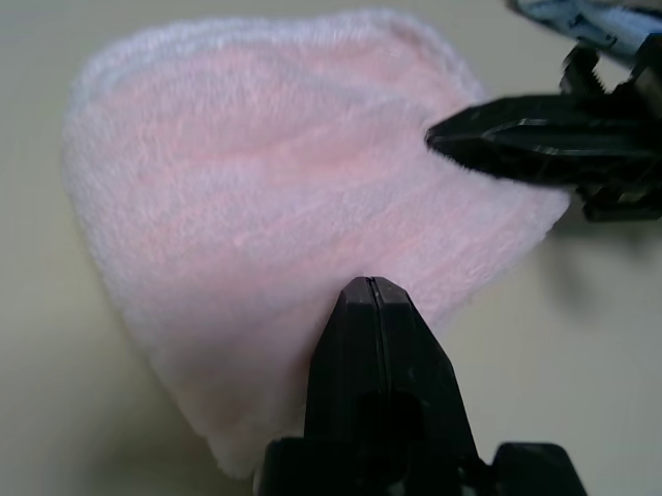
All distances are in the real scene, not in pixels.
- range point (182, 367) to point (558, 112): 14.9 cm
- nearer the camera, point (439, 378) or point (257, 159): point (439, 378)
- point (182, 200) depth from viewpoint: 11.8 cm
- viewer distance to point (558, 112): 14.4 cm
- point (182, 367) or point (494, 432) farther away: point (494, 432)
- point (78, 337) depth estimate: 12.6 cm
